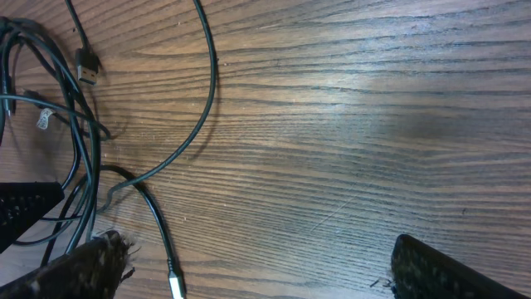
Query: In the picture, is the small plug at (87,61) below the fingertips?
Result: no
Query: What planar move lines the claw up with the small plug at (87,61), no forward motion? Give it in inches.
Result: 5.6 to the left, 1.8 up
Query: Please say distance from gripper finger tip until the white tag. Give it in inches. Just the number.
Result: 11.4
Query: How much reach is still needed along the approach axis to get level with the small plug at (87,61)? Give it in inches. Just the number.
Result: 6.0
